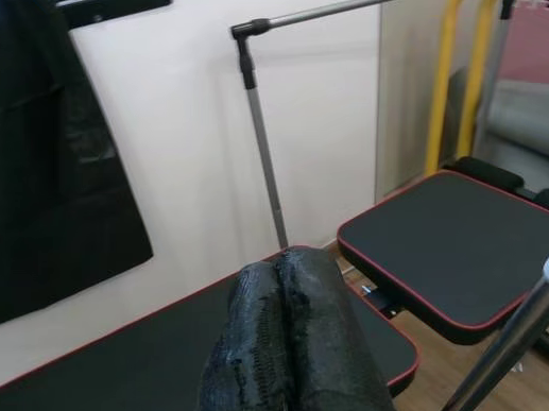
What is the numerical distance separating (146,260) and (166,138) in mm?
239

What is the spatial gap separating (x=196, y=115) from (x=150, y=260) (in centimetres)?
31.3

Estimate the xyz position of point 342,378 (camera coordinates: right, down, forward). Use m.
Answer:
(0.010, 0.025, 0.063)

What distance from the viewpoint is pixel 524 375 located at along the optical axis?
3.082 ft

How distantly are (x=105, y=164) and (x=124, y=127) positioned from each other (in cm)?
7.7

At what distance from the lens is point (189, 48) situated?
2.484ft

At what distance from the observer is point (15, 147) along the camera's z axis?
0.614 meters

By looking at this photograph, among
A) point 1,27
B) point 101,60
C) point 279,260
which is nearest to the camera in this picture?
point 279,260

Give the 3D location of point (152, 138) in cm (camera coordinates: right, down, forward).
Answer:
(-22.4, -12.4, 78.1)

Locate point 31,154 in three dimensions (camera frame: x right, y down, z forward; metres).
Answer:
(-0.367, -0.077, 0.631)

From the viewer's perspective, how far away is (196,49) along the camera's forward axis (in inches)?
30.15

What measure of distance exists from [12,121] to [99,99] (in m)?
0.141

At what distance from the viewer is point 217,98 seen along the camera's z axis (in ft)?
2.716

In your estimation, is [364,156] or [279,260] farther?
[364,156]

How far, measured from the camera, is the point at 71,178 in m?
0.683

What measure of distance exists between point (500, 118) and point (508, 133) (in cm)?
4.3

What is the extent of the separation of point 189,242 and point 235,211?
0.123 meters

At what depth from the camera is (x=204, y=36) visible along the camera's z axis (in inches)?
30.13

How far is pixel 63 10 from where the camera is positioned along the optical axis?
1.991 ft

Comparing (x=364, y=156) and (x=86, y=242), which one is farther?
(x=364, y=156)

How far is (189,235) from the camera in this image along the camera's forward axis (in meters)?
0.915

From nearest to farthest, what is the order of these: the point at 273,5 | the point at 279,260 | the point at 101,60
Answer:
the point at 279,260, the point at 101,60, the point at 273,5

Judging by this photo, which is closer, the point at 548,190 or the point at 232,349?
the point at 232,349
